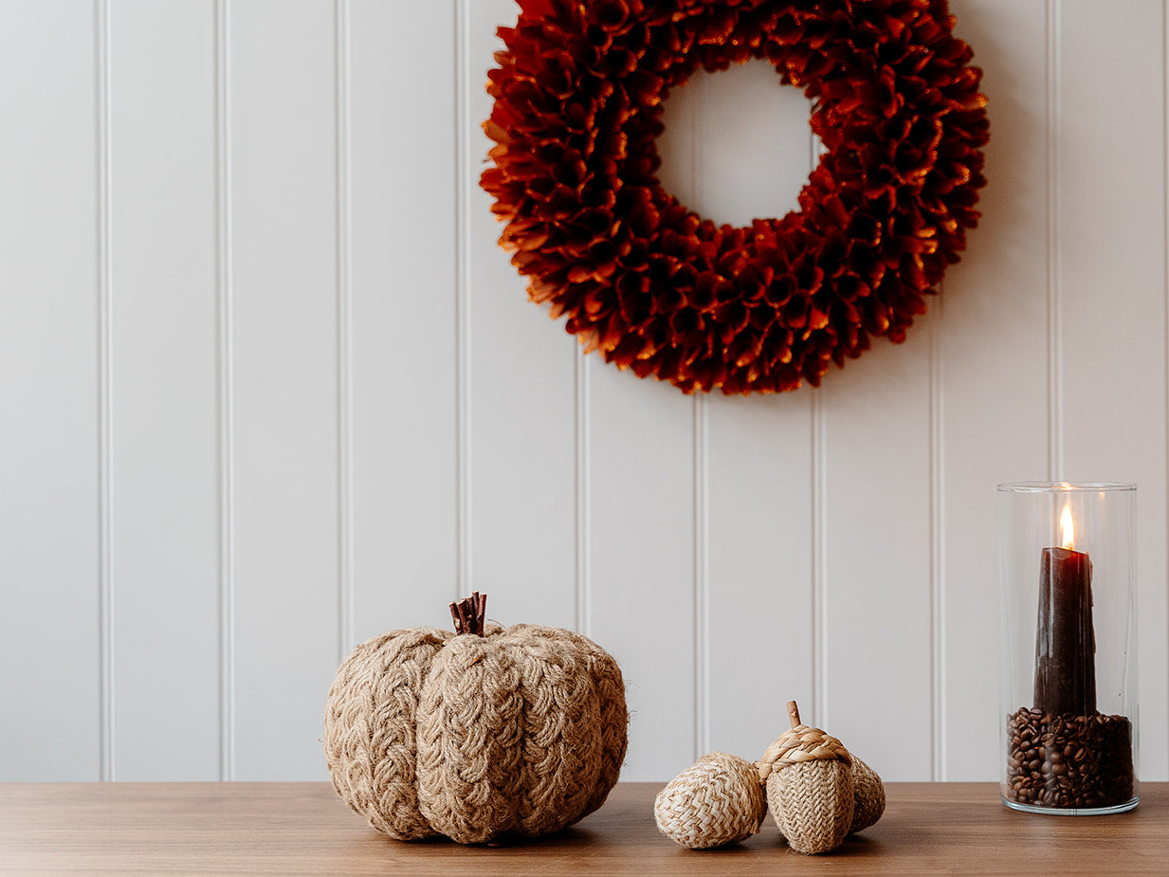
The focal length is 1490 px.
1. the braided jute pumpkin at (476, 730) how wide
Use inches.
It's about 8.1 in across.
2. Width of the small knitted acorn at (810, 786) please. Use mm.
About 75 mm.
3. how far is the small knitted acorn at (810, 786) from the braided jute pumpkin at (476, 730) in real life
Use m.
Around 0.227 m, point to point.
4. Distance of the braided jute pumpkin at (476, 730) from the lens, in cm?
It's 99.2 cm away.
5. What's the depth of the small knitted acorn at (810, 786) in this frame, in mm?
Its depth is about 1007 mm.
